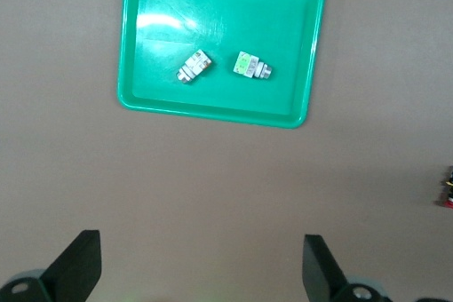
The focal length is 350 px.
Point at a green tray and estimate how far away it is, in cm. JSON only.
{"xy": [182, 9], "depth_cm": 60.4}
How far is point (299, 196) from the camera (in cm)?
65.7
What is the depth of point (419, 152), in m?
0.64
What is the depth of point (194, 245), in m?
0.68
